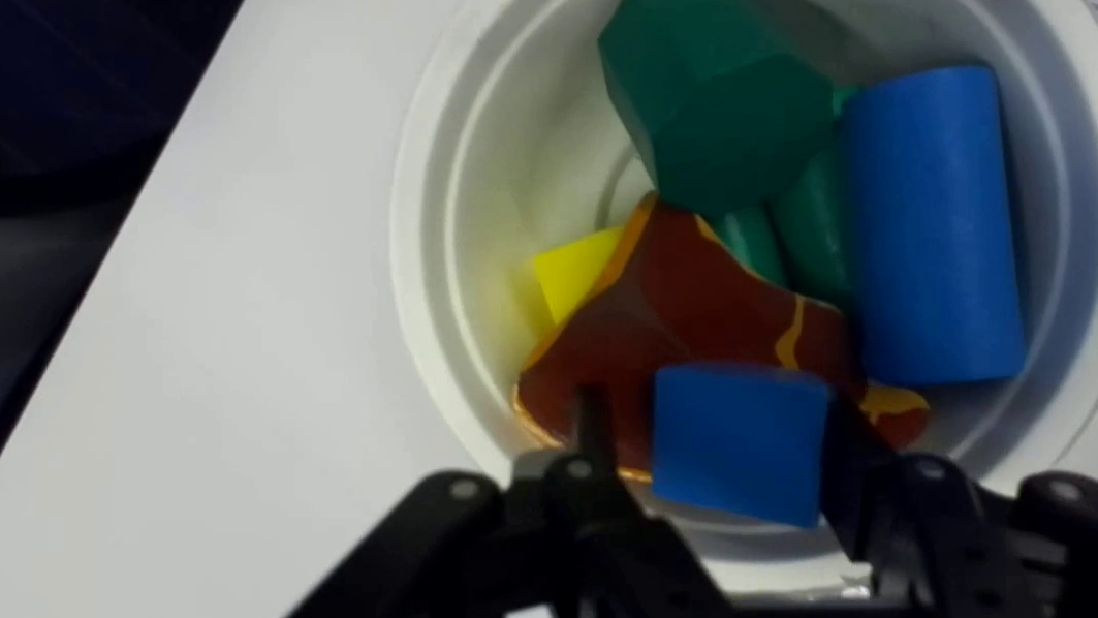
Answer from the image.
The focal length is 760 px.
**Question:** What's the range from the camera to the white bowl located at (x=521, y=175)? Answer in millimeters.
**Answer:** That's 194 millimeters.

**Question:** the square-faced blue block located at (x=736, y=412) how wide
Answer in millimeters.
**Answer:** Approximately 34 millimeters.

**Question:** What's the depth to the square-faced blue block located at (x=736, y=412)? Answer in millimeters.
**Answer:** About 154 millimeters.

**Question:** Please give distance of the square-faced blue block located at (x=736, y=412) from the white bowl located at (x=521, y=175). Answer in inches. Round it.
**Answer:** Approximately 3 inches.

